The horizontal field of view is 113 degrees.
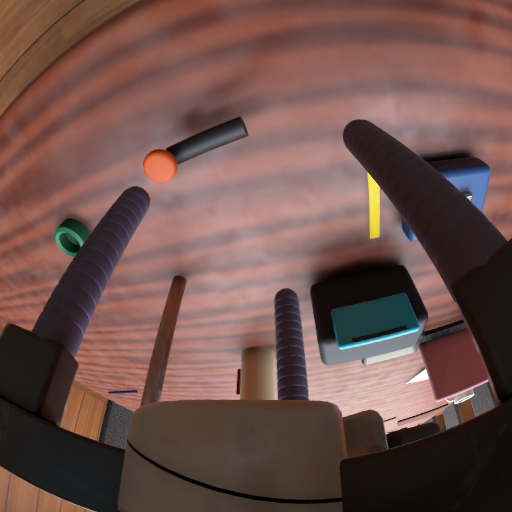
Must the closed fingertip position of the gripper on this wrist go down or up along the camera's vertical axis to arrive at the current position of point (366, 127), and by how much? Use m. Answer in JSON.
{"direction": "up", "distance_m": 0.027}

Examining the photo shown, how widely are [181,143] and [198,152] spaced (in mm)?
15

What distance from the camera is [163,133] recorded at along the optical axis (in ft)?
0.641

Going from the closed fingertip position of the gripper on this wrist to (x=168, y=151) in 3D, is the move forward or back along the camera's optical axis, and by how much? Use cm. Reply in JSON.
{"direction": "forward", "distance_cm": 2.6}

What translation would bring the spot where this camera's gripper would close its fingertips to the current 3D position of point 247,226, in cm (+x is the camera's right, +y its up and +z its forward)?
(-1.0, 0.8, 12.3)

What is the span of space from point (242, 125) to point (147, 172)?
0.075 meters

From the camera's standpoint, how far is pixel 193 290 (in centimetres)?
33.2

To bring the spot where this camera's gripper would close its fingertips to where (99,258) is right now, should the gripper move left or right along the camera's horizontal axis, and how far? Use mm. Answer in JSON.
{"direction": "left", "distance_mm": 59}

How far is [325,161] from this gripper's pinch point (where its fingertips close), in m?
0.113

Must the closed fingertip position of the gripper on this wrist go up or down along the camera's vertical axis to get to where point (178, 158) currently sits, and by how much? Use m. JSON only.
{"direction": "up", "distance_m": 0.048}

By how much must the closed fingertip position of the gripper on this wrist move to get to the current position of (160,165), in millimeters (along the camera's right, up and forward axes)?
(-68, 41, 26)

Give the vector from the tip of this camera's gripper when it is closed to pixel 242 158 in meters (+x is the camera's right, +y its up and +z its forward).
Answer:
(-0.013, 0.062, 0.074)

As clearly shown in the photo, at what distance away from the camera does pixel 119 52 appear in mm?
142

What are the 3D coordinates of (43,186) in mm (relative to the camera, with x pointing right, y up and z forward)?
(-245, 80, 220)

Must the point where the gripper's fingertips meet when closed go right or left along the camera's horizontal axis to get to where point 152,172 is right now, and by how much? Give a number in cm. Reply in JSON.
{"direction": "left", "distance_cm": 7.6}

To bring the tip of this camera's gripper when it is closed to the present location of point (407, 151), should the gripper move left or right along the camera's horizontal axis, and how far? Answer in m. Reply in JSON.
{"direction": "right", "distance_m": 0.044}

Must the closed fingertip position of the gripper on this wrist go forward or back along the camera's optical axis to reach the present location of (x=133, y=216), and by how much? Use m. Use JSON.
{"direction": "back", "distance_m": 0.031}

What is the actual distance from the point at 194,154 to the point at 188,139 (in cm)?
1.2

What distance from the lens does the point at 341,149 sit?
0.670ft

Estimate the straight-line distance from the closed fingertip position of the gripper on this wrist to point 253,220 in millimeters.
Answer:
119
